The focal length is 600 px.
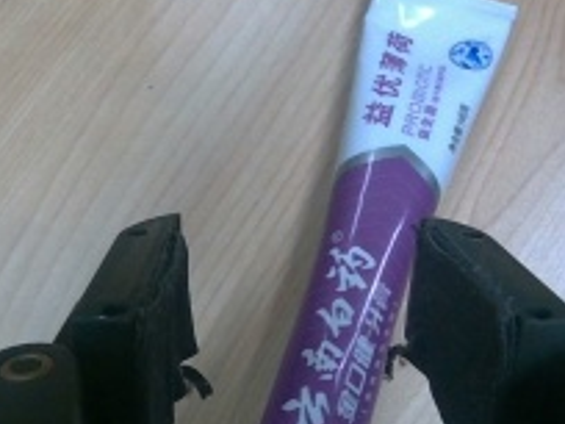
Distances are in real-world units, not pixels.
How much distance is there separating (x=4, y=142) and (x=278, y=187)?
0.094 meters

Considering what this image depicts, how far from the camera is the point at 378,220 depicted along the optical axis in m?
0.165

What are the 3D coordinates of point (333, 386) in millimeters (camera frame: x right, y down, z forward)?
(13, 44, 151)

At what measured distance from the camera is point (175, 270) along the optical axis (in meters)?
0.094

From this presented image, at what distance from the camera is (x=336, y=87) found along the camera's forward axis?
0.203 m

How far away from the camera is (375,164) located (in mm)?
171

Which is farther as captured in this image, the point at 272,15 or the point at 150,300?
the point at 272,15

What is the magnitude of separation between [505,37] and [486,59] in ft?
0.040

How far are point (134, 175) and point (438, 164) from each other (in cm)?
9.5

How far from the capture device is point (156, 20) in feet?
0.691

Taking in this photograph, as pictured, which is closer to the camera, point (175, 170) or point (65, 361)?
point (65, 361)

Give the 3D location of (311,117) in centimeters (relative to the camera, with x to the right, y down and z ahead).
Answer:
(0.9, -3.1, 20.1)

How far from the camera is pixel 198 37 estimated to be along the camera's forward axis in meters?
0.209

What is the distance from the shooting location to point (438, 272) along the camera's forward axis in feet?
0.313

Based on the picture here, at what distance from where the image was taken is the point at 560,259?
0.187 m

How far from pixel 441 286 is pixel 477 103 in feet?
0.353

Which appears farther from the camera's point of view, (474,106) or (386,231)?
(474,106)

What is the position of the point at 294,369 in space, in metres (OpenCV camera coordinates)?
(0.003, 0.041, 0.155)

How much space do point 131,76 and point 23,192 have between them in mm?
54

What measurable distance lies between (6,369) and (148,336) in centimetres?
1.7

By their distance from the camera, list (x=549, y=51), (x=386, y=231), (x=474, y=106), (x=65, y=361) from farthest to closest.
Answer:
(x=549, y=51)
(x=474, y=106)
(x=386, y=231)
(x=65, y=361)

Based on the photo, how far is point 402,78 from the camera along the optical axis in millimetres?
184

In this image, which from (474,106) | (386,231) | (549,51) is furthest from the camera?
(549,51)
